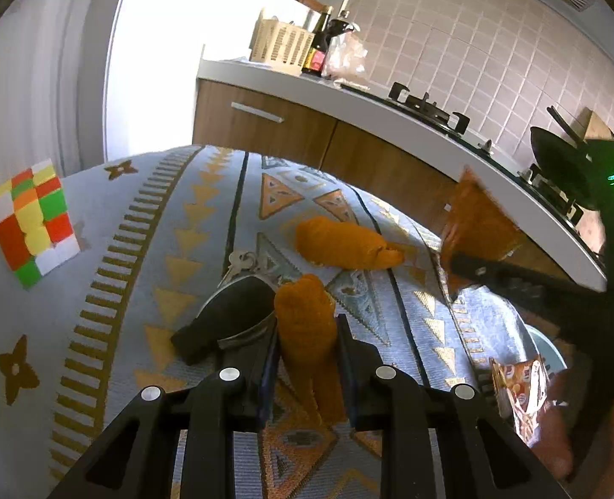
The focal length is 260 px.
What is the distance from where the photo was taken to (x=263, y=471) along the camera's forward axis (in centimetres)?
8.6

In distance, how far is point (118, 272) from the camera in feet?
0.436

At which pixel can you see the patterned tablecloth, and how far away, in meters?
(148, 242), 0.157 meters

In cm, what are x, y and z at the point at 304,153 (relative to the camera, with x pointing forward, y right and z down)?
(47.2, -0.5, -18.1)

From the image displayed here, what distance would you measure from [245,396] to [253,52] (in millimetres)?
776

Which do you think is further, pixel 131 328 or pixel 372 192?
pixel 372 192

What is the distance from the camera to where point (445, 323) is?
0.620 ft

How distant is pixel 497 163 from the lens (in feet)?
1.149

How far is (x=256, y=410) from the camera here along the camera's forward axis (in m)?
0.062

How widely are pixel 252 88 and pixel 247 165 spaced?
0.293 m

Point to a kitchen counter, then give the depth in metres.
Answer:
[352, 102], 0.369 metres

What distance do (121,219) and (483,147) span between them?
55.1 centimetres

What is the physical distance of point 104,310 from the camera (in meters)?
0.113

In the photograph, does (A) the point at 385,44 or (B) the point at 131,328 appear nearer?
(B) the point at 131,328

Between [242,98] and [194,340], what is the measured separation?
526 millimetres

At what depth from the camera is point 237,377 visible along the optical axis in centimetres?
7.2

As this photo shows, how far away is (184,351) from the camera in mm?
111

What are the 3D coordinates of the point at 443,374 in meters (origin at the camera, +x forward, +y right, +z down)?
(0.151, 0.097, 0.088)

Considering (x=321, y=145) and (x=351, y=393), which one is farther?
(x=321, y=145)
